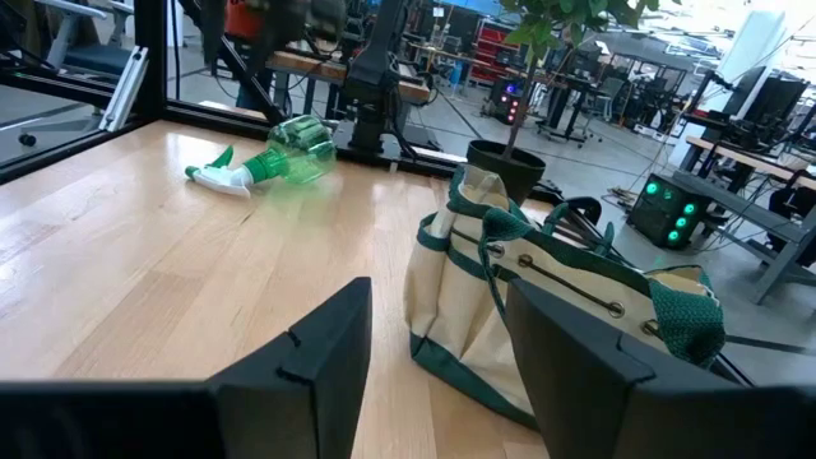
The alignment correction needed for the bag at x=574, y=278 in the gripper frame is 92 millimetres to the right and 62 millimetres down.
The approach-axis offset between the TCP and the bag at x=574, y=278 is 130 millimetres.
